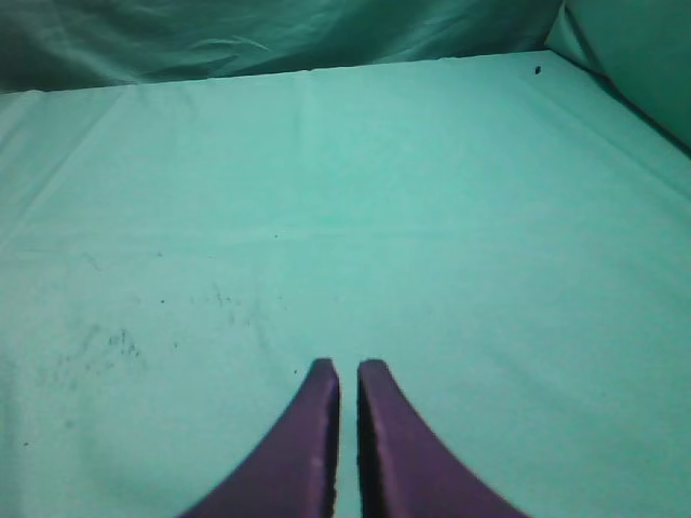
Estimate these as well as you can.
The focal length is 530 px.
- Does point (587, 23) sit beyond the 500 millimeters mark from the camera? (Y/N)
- Y
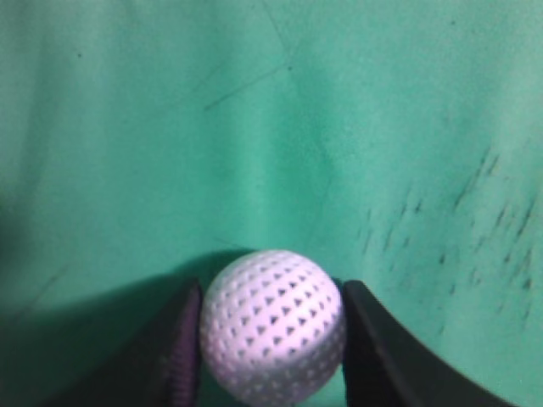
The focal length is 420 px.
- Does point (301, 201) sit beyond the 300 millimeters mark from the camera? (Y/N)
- N
